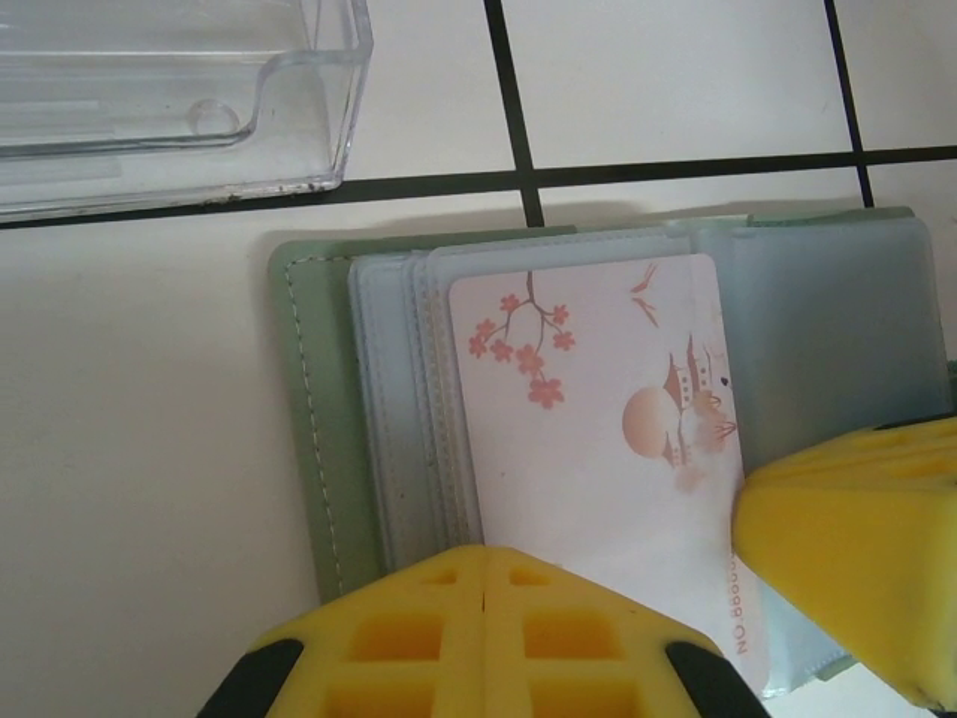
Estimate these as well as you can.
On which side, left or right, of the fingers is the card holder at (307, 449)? left
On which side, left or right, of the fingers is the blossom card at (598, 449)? right
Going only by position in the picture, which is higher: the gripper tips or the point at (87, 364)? the point at (87, 364)
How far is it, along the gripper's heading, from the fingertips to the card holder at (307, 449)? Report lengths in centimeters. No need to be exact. 1 centimeter
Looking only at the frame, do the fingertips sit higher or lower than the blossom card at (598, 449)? lower
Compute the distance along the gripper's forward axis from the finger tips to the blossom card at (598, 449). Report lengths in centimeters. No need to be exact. 2 centimeters
